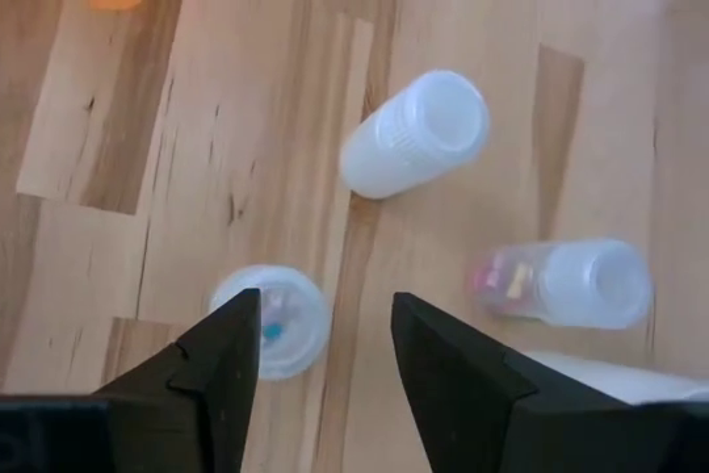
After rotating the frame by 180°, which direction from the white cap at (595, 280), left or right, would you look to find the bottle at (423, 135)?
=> Right.
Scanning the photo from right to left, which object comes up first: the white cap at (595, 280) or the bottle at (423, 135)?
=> The white cap.
